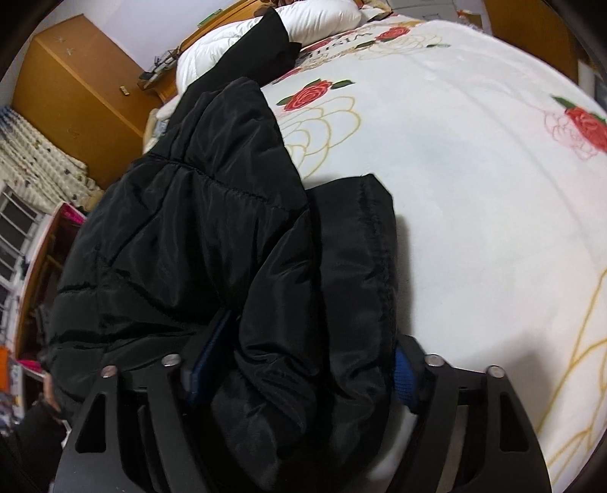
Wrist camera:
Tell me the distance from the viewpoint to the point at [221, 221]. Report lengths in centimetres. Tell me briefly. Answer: Maybe 10.5 centimeters.
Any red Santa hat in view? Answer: No
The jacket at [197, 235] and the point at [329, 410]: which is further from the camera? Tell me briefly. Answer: The more distant is the jacket at [197, 235].
